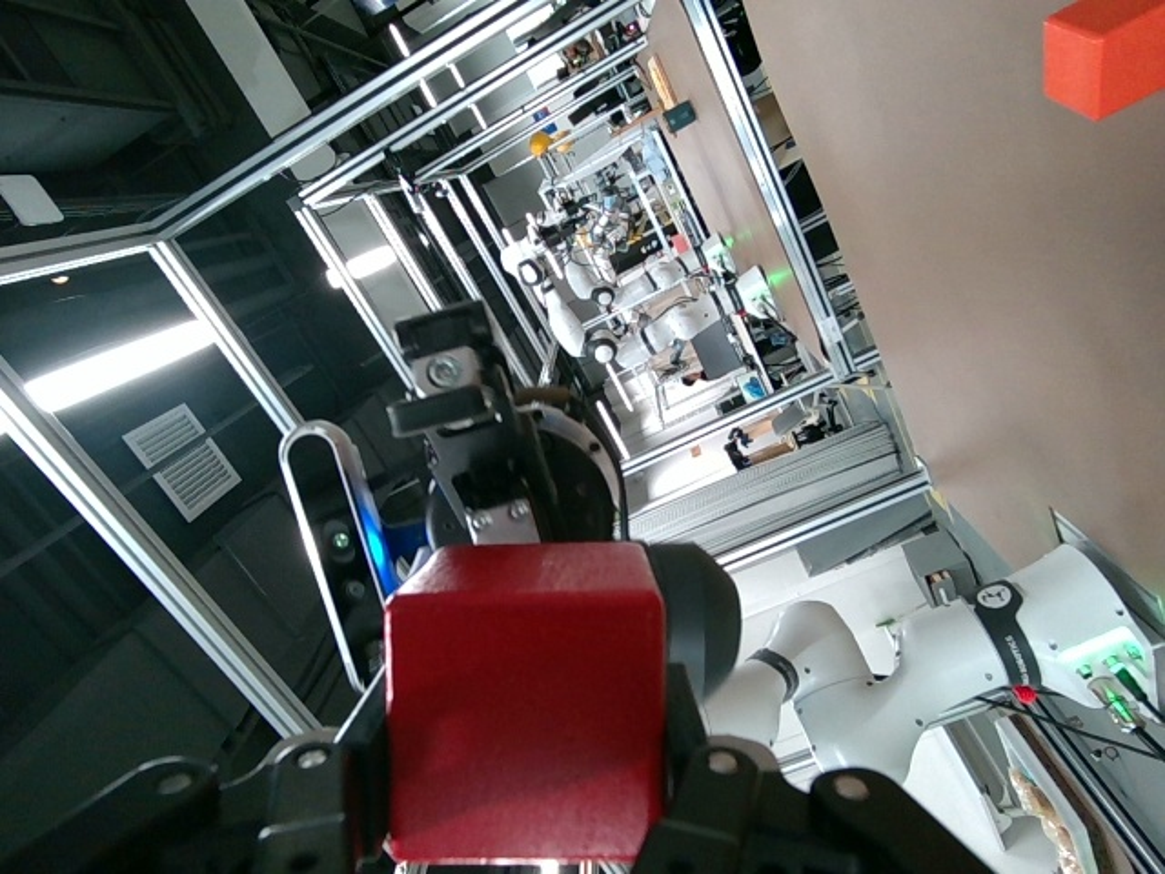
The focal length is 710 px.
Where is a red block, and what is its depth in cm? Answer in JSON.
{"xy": [528, 650], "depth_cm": 12.6}
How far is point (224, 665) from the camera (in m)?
1.077
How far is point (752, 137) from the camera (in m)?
1.853
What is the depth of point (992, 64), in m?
0.571
